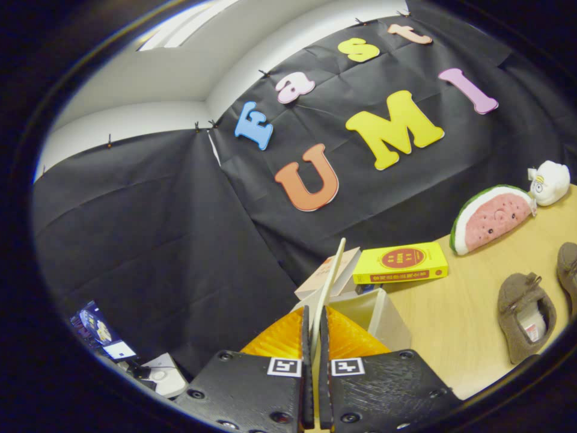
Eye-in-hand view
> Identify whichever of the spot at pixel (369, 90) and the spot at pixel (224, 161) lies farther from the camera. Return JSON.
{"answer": "spot at pixel (224, 161)"}
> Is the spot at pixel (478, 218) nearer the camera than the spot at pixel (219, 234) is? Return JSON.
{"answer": true}
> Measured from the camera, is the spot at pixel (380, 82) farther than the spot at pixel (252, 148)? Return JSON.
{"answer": false}
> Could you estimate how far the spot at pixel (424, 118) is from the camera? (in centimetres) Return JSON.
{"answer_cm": 56.1}
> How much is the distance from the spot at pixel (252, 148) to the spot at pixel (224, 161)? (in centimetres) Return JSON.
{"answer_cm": 21.2}
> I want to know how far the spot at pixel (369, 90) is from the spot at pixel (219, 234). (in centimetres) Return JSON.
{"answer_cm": 112.5}
